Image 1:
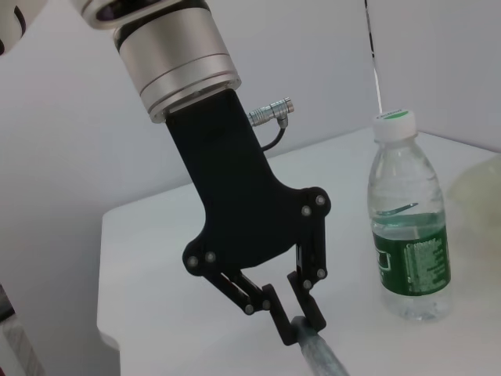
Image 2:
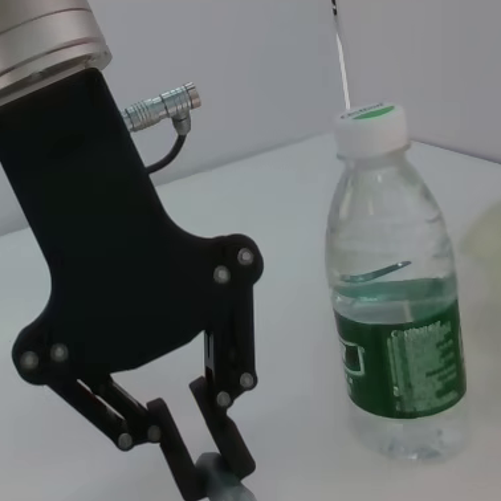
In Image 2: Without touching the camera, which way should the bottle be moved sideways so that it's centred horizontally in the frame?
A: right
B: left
B
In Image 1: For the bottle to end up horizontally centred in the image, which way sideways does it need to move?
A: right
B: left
B
